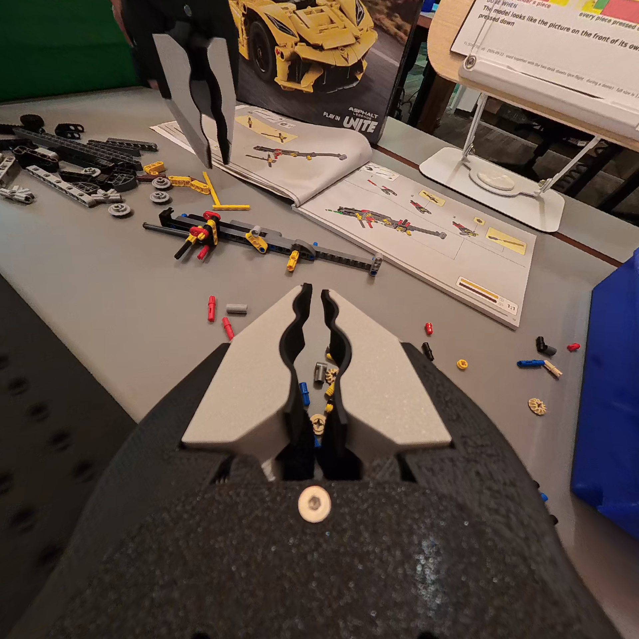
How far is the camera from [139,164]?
0.310 m

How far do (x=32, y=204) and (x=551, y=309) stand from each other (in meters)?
0.533

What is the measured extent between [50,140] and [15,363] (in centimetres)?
30.4

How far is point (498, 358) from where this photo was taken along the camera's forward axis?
9.35 inches

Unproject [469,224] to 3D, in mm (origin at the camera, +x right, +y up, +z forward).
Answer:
(201, 128, 359)

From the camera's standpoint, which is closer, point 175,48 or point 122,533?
point 122,533

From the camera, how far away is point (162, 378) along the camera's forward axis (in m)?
0.180

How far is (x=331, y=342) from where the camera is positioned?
0.110 metres

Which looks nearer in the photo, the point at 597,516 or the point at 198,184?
the point at 597,516

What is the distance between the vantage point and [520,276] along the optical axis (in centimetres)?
30.8

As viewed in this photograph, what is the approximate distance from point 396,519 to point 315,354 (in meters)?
0.164

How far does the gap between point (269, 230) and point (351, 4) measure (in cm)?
35.3

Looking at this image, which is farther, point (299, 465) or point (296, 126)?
point (296, 126)

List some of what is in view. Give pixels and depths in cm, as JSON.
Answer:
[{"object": "blue bin", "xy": [612, 415], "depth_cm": 18.4}, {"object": "document stand", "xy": [494, 179], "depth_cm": 44.1}]

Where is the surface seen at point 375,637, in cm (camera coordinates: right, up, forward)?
(0.8, -4.3, 3.6)

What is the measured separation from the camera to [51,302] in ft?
0.654

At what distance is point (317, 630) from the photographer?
3.7 cm

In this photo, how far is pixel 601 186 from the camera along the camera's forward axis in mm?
2247
